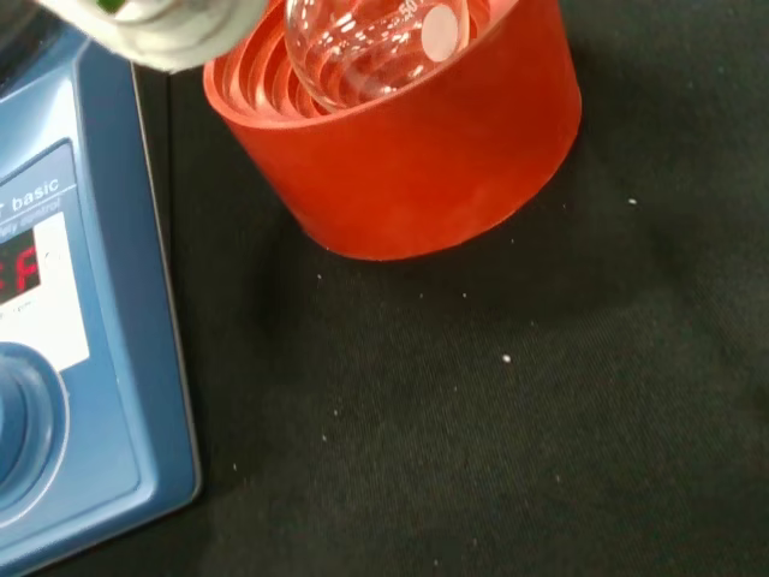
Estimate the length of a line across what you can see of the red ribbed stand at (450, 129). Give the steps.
Physical span: about 9.2 cm
Edge pixels: (232, 131), (577, 128)
Apparent span = sqrt((577 - 232)^2 + (131 - 128)^2) = 345 px
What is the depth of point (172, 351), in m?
0.177
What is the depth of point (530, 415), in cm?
15.7
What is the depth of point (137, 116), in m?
0.221
